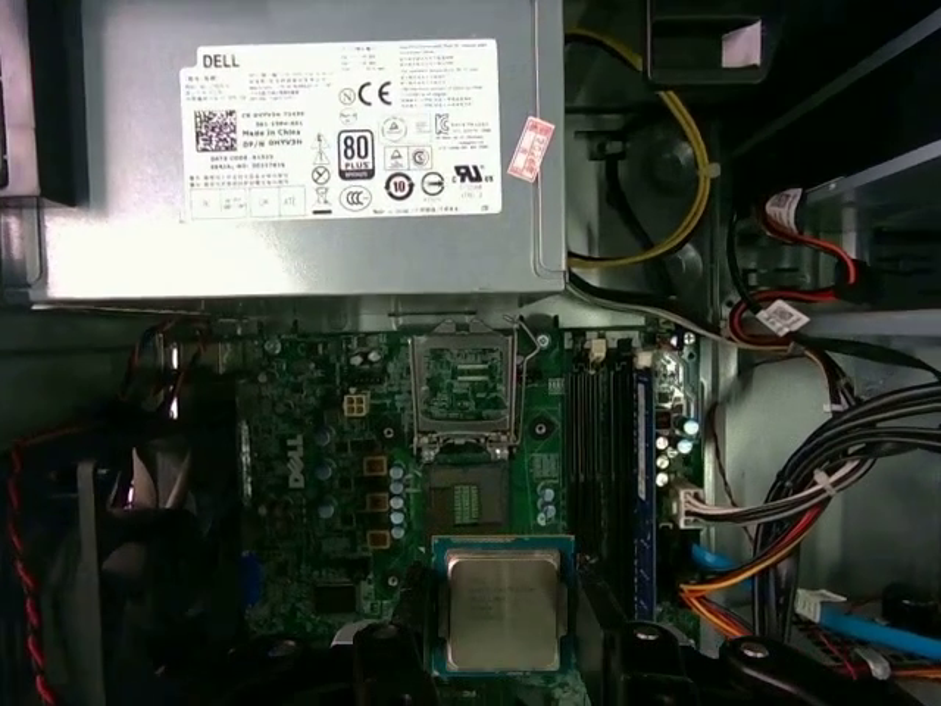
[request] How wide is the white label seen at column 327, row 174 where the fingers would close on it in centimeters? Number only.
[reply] 4.2
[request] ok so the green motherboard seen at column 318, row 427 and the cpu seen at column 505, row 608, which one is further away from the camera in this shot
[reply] green motherboard
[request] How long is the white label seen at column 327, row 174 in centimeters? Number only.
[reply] 7.8
